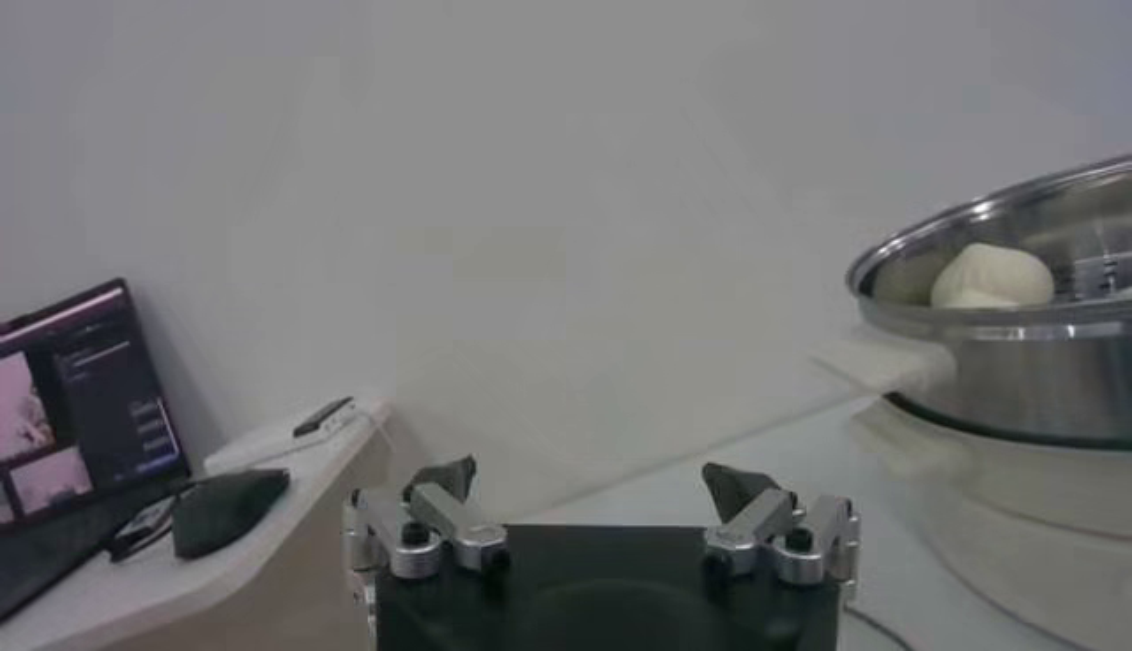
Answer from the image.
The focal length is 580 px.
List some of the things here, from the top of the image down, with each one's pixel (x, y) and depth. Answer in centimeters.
- white steamed bun: [982, 275]; 42.3 cm
- white electric cooker: [994, 335]; 28.8 cm
- metal steamer pot: [1058, 374]; 27.3 cm
- laptop: [87, 436]; 68.9 cm
- small black device: [218, 512]; 44.1 cm
- small black device: [152, 522]; 53.9 cm

